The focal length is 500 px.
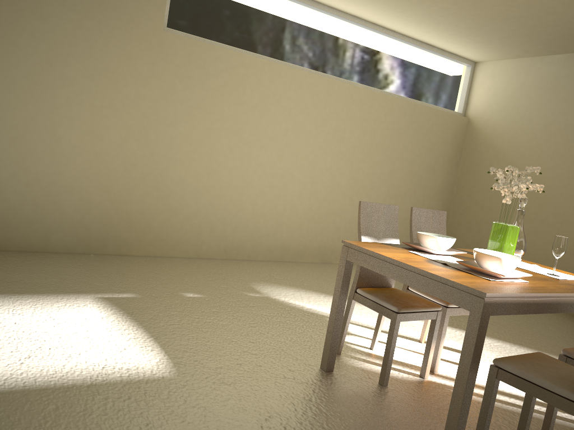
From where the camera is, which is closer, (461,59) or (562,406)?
(562,406)

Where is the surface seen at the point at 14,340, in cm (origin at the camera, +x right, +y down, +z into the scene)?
(-147, 68, 268)

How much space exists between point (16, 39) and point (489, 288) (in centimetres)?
409

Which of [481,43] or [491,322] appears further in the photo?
[481,43]

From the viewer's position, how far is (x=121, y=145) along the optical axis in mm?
4702

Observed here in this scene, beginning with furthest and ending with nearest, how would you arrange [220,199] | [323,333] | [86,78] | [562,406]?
[220,199], [86,78], [323,333], [562,406]

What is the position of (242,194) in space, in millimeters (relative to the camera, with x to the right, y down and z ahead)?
(-488, -230, 5446)

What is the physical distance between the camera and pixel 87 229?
15.4 feet

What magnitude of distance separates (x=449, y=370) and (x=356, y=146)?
3394mm

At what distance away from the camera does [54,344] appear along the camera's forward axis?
271cm

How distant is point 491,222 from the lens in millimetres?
6629

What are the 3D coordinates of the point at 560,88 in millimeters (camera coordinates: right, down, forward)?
(3289, -1528, 5983)

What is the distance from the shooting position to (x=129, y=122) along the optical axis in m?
4.70

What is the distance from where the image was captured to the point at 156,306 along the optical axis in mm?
3595

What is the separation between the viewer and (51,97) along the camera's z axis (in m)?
4.33

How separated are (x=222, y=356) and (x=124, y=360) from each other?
559 millimetres

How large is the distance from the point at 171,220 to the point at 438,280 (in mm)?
3372

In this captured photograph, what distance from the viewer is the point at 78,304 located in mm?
3378

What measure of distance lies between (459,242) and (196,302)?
4.49 m

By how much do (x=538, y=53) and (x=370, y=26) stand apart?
2.11 m

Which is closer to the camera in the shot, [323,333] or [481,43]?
[323,333]

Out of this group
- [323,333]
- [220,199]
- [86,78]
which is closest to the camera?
[323,333]

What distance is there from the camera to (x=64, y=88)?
4.37 m
